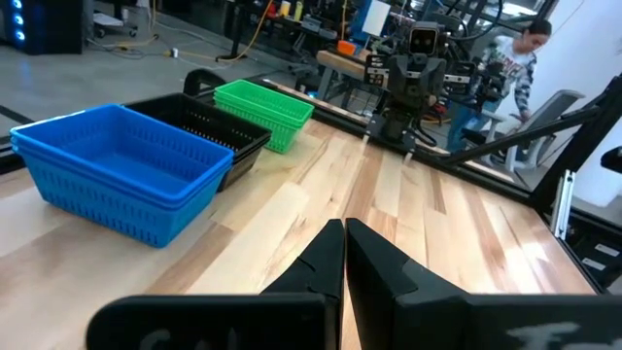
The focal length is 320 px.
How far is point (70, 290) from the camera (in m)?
0.232
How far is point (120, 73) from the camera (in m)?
2.735
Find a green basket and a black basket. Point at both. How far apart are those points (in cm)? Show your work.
Green basket: at (277, 116), depth ≈ 50.0 cm
Black basket: at (176, 108), depth ≈ 45.0 cm
Offset in the image plane ≈ 14.0 cm
Depth offset = 50.0 - 45.0 = 5.0 cm
Total distance = sqrt(offset in the image plane^2 + depth offset^2) = sqrt(14.0^2 + 5.0^2) = 14.9 cm
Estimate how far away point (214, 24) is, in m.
4.531
